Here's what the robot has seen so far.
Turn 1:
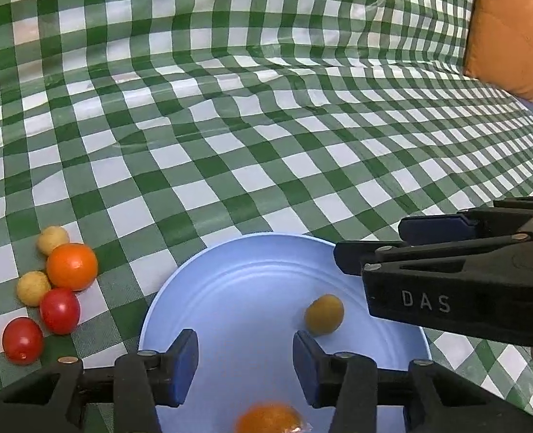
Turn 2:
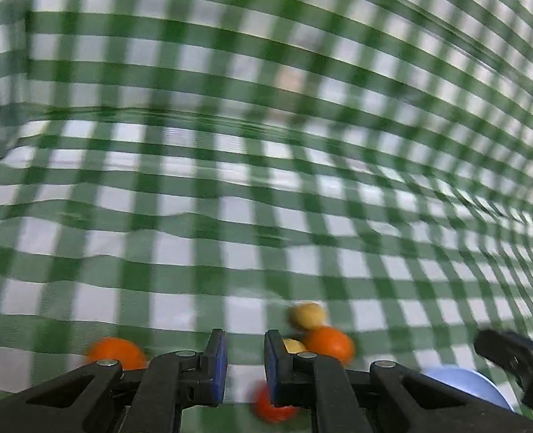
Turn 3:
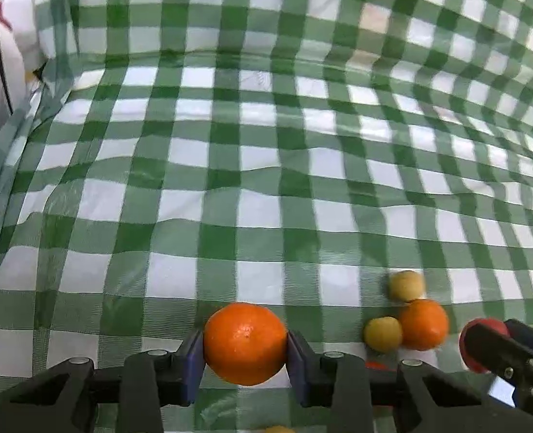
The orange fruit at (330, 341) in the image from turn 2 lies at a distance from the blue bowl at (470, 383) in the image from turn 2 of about 6.6 inches.
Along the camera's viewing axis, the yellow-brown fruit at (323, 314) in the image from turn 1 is 9.7 inches out.
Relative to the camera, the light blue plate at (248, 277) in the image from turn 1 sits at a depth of 10.6 inches.
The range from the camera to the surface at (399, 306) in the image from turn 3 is 10.3 inches.
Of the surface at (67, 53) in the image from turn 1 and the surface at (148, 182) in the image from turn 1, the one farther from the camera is the surface at (67, 53) in the image from turn 1.
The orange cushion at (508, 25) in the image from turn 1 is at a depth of 30.8 inches.
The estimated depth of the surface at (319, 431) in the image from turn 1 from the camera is 7.8 inches.
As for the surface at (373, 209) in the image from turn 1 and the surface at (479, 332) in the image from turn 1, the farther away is the surface at (373, 209) in the image from turn 1.
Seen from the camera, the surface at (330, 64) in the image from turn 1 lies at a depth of 23.2 inches.
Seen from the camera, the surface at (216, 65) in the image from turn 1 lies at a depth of 19.0 inches.
